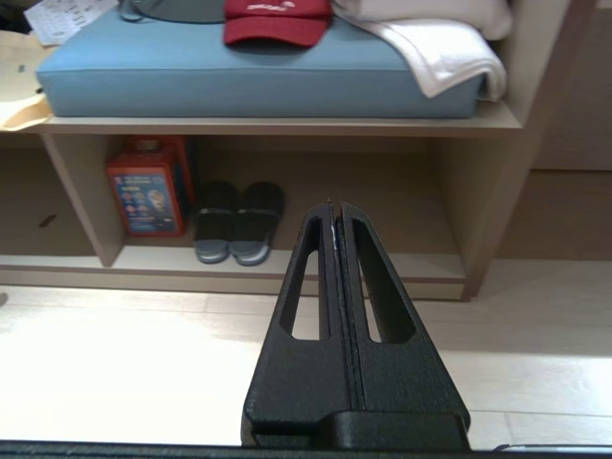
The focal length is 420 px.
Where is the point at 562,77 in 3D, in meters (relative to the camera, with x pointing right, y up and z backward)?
(0.367, 0.218, -0.599)

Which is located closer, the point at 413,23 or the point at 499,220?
the point at 413,23

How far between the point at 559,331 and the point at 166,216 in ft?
2.927

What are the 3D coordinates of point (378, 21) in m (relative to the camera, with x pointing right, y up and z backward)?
(0.120, 0.342, -0.685)

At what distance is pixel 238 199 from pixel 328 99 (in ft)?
1.496

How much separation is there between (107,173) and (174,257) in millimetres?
229

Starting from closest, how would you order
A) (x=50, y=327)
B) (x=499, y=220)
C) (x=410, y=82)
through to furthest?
(x=410, y=82), (x=499, y=220), (x=50, y=327)

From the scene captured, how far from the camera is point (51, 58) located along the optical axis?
26.20 inches

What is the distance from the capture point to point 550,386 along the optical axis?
785mm

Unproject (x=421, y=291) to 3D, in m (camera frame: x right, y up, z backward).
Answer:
(0.255, -0.135, -0.918)

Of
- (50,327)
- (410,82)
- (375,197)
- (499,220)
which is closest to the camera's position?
(410,82)

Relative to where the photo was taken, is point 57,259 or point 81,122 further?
point 57,259

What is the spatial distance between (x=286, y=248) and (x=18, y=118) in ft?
1.845

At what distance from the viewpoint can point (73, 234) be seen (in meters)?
0.994

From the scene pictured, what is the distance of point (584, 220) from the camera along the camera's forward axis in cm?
112.4

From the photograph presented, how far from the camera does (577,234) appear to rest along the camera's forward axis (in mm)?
1085

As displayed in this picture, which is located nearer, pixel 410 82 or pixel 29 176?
pixel 410 82

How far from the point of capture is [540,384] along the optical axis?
2.589 feet

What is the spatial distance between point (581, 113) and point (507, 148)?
66.2 centimetres

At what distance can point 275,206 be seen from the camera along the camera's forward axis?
3.390 feet

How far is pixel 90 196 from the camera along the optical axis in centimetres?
82.9

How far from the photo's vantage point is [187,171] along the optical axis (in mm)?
1009

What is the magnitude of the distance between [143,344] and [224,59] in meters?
0.586
